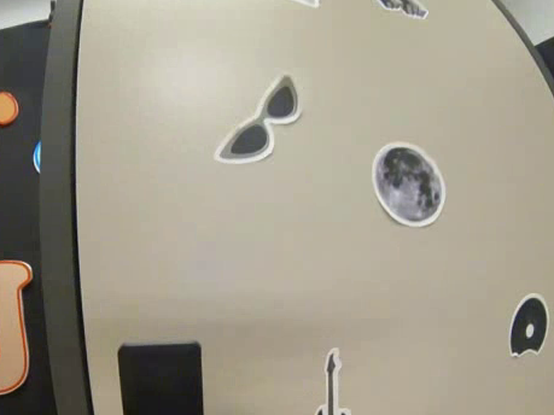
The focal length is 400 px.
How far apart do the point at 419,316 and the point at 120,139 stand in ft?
0.523

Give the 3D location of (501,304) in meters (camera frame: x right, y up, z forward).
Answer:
(0.127, -0.050, 0.186)

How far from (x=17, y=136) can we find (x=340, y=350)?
734mm

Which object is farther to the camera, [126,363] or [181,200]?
[181,200]

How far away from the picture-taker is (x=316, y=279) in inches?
6.34

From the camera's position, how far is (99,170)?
0.148 m

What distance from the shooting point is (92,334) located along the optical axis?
13.2 cm

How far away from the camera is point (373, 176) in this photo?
17.9 cm

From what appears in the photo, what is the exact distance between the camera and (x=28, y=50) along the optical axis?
0.700m

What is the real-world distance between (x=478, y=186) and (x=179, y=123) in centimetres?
15.5

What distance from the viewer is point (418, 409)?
0.534 ft

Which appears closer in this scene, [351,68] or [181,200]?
[181,200]

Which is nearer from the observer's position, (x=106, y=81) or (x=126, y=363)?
(x=126, y=363)

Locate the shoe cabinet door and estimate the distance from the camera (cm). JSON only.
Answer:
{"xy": [327, 257], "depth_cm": 16.4}

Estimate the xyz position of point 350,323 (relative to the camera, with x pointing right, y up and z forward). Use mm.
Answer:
(33, -55, 161)

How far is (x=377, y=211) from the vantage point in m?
0.175

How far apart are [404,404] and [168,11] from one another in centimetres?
24.9

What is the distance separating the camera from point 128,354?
0.424 ft
